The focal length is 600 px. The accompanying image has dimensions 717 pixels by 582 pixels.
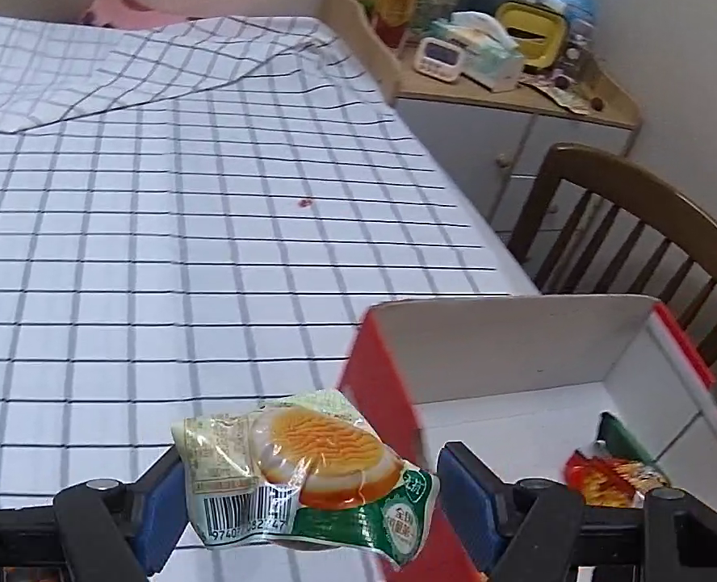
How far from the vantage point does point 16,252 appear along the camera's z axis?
1.584ft

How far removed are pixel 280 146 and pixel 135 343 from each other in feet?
1.191

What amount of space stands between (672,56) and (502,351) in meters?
0.951

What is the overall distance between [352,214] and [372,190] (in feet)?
0.211

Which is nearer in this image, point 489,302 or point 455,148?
point 489,302

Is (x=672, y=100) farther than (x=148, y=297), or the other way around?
(x=672, y=100)

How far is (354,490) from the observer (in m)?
0.132

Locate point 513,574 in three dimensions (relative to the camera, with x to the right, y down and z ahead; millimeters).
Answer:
(21, 37, 71)

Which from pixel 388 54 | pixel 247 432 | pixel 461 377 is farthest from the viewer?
pixel 388 54

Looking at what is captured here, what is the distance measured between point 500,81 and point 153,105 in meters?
0.595

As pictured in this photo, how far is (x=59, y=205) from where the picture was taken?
54.5cm

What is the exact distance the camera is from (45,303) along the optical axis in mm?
451

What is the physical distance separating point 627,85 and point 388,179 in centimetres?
76.8

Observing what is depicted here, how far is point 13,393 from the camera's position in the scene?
0.380 m

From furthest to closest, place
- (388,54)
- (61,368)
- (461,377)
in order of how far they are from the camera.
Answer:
(388,54)
(461,377)
(61,368)

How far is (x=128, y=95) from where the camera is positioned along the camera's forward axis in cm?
73.1

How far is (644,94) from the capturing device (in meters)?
1.130

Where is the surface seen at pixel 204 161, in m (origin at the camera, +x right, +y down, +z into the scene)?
(-0.174, -0.148, 0.664)

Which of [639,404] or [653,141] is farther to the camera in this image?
[653,141]

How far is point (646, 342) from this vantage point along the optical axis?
19.42 inches

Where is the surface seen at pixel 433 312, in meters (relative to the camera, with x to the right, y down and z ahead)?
(0.051, 0.014, 0.406)

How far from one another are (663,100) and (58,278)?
1146mm

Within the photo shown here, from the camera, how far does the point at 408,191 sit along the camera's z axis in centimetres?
71.8
